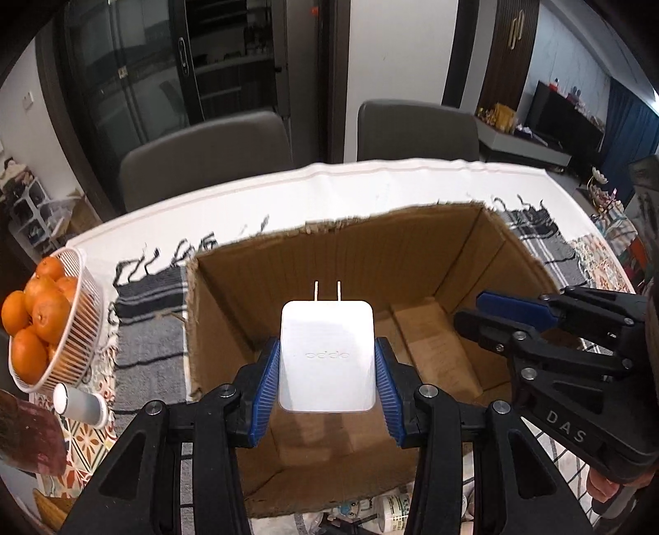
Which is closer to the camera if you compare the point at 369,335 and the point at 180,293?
The point at 369,335.
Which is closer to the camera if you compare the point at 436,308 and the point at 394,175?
The point at 436,308.
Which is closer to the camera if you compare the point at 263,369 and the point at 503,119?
The point at 263,369.
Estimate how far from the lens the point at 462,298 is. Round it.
24 cm.
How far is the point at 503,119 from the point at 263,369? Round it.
280 cm.
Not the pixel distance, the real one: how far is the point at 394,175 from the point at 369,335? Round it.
42 cm.
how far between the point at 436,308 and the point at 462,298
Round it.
4 cm.
